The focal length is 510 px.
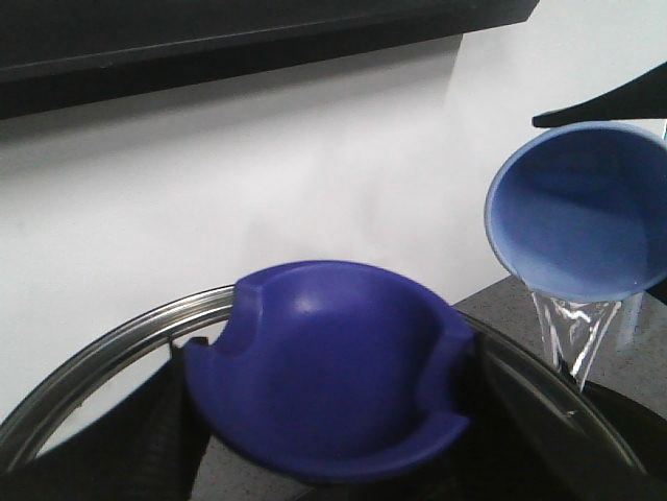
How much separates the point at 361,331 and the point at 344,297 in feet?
0.035

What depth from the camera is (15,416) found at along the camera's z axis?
14.6cm

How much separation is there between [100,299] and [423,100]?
0.311m

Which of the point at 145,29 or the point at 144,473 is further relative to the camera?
the point at 145,29

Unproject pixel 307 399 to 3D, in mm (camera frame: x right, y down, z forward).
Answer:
(-6, 36, 108)

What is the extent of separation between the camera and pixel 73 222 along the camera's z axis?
1.081ft

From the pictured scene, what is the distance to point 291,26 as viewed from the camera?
30.4cm

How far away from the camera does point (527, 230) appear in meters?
0.273

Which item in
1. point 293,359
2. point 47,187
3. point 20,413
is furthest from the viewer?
point 47,187

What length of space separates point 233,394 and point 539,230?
0.218 m

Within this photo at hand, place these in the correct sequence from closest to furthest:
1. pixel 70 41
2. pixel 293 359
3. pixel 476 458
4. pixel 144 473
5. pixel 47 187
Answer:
pixel 144 473 → pixel 476 458 → pixel 293 359 → pixel 70 41 → pixel 47 187

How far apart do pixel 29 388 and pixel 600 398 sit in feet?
1.171

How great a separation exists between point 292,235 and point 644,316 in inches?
14.95

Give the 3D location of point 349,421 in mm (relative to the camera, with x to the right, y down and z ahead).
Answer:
(3, 39, 104)

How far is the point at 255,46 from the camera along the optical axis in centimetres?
29.6

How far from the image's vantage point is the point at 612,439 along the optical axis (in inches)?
7.59

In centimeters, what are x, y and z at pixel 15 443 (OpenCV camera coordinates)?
(-9.3, 6.2, 14.9)

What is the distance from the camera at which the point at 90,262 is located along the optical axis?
343mm

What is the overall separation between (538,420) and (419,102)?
1.344ft

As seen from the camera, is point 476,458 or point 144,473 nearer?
point 144,473

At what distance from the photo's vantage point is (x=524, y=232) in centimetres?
27.2

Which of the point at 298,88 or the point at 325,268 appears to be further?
the point at 298,88

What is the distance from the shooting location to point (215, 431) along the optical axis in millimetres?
88
